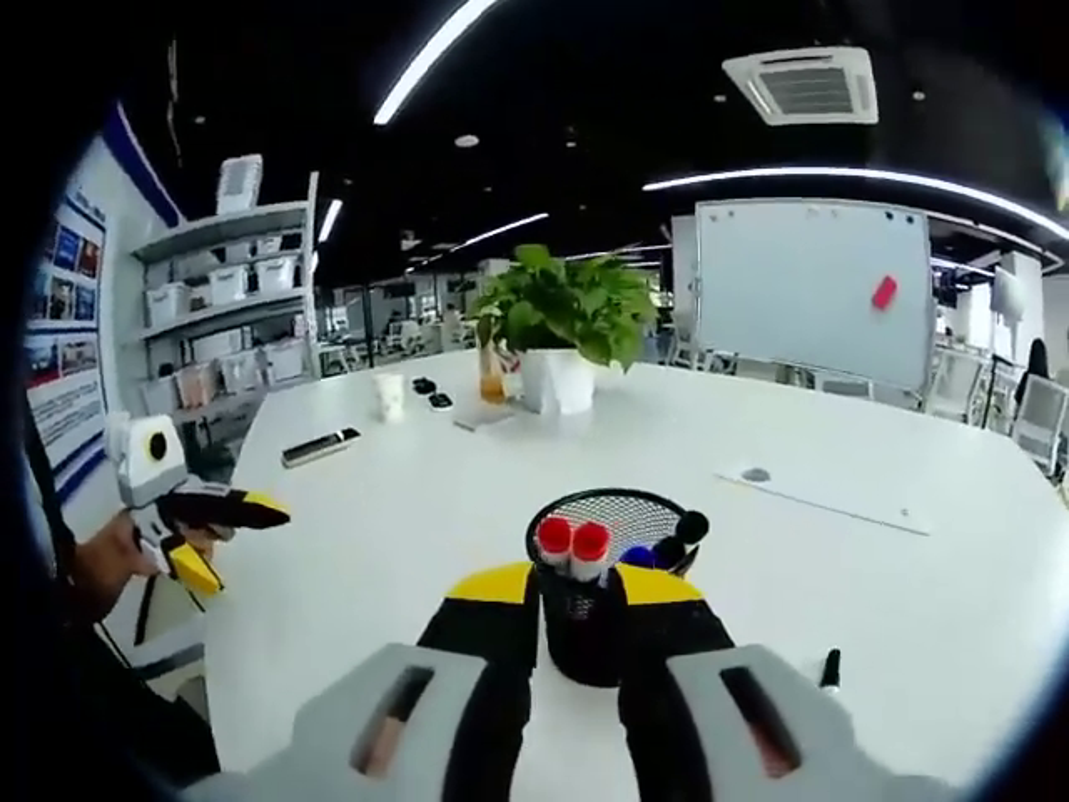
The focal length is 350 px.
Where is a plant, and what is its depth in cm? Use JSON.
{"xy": [592, 304], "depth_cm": 54.8}
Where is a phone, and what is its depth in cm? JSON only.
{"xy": [336, 441], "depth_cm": 56.0}
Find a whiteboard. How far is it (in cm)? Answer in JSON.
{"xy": [792, 271], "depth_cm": 92.9}
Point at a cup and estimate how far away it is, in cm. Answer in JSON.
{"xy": [388, 383], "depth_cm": 68.1}
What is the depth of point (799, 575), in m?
0.223
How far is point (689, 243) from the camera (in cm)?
440.7
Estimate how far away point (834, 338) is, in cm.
87.5
